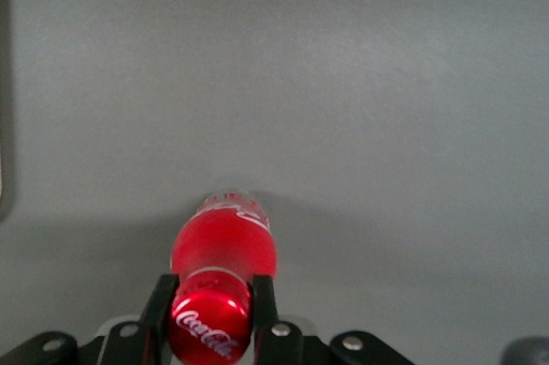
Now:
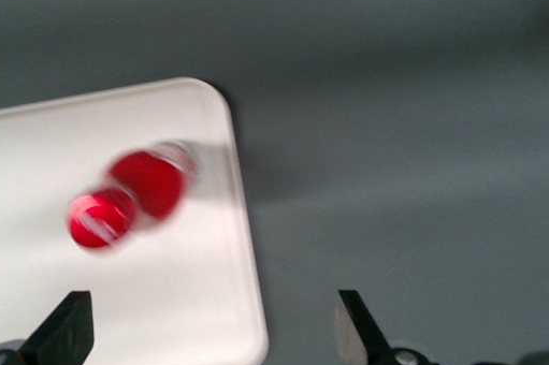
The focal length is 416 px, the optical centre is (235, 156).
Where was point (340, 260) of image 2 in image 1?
[96, 124]
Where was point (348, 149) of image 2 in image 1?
[121, 2]
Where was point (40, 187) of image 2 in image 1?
out of view
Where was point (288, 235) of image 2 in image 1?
[45, 87]
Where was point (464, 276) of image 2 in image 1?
[231, 165]
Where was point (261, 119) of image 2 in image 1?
out of view
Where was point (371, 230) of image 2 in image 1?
[134, 95]
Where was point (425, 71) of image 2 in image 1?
out of view
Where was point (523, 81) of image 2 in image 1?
out of view
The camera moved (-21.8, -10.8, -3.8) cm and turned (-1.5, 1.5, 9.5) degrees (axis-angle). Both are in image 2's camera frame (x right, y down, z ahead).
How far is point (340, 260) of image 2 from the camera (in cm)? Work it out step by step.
Same point in image 1: (96, 124)
Lens distortion: small
With the camera's turn undone = (96, 124) rotated by (1.5, -1.5, -9.5) degrees = (79, 137)
Parallax in x = 79 − 340 = -261 px
Pixels from centre = 79 − 235 = -156 px
Depth = (focal length × move right − pixels from centre × move ahead) ÷ parallax = (416 × (-21.8) − (-156) × (-3.8)) ÷ (-261) = (-9068.8 − 592.8) ÷ (-261) = -9661.6 ÷ (-261) = 37.0 cm
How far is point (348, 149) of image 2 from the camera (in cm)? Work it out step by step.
Same point in image 1: (121, 2)
Lens distortion: small
With the camera's turn undone = (121, 2) rotated by (1.5, -1.5, -9.5) degrees = (83, 11)
Parallax in x = 83 − 348 = -265 px
Pixels from centre = 83 − 235 = -152 px
Depth = (focal length × move right − pixels from centre × move ahead) ÷ parallax = (416 × (-21.8) − (-152) × (-3.8)) ÷ (-265) = (-9068.8 − 577.6) ÷ (-265) = -9646.4 ÷ (-265) = 36.4 cm
